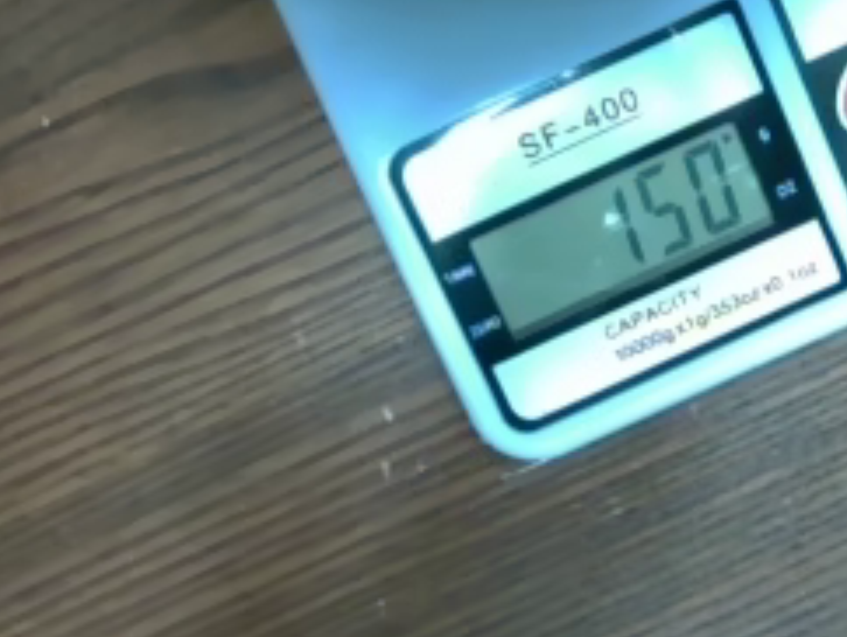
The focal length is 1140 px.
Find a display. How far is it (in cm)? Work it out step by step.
Position in the image: (677, 204)
Edges: (491, 288), (753, 171)
Size in the image = √((753 - 491)² + (288 - 171)²) = 287 px
Actual size ≈ 5.2 cm
Depth = focal length · actual size / size in the image = 1140 · 5.2 / 287 = 20.7 cm
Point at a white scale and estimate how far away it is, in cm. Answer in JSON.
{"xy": [715, 117], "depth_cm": 20.3}
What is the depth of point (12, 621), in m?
0.23
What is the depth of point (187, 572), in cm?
22.6
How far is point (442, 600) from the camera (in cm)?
22.6
